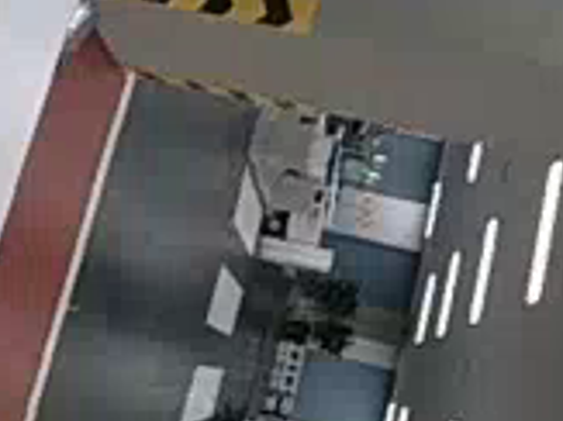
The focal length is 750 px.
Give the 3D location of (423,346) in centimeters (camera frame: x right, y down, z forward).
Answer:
(227.0, 220.3, 1217.3)

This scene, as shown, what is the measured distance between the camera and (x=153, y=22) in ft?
8.26

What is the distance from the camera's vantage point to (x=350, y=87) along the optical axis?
267.9cm

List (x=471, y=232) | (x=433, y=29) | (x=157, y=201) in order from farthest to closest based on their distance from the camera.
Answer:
1. (x=471, y=232)
2. (x=157, y=201)
3. (x=433, y=29)

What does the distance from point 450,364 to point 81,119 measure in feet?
25.31

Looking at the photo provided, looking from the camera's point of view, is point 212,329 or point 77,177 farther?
point 212,329

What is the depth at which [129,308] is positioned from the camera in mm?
4124

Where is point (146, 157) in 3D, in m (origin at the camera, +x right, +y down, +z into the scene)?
(-0.684, -0.270, 3.781)

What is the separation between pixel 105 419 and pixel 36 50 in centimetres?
390.7

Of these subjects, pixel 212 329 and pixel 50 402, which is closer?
pixel 50 402

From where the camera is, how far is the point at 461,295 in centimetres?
1004.3

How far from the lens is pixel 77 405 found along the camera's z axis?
357.9 cm

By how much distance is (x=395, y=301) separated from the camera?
14.91m

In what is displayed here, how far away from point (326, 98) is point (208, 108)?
2237 millimetres

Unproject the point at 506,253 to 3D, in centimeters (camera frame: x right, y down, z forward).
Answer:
(237.9, 46.1, 805.8)

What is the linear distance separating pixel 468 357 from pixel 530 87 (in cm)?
680.9

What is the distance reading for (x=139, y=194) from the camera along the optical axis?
3836 mm

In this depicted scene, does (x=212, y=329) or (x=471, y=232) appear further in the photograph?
(x=471, y=232)

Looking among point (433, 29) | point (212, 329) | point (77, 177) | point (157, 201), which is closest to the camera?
point (433, 29)

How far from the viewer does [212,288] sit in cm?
656.9

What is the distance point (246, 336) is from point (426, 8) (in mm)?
8003

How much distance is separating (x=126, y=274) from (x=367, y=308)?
37.409 ft

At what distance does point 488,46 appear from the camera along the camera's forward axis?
2196 mm
